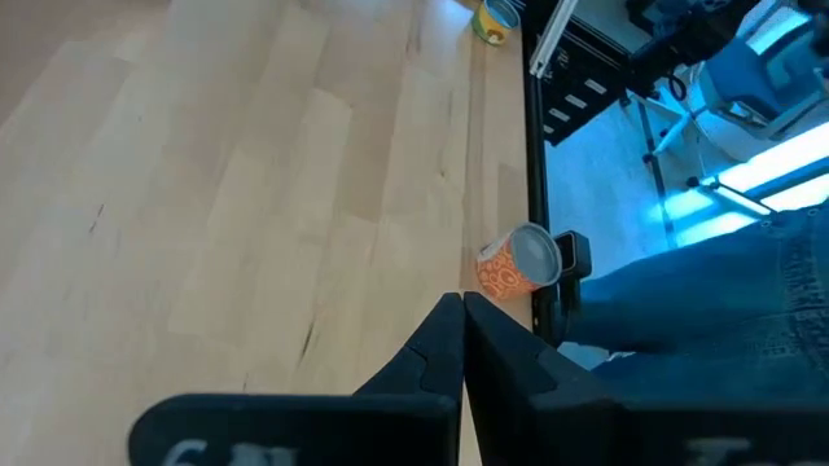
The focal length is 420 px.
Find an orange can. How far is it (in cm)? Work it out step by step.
Position in the image: (518, 263)
Endpoints: (477, 278), (557, 246)
Span in the image = √((557 - 477)² + (278 - 246)²) = 86 px
True span ≈ 8.6 cm
Depth = focal length · true span / span in the image = 420 · 8.6 / 86 = 42.0 cm
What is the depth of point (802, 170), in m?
2.659
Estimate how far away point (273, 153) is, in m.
0.380
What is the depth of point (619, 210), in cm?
218.6
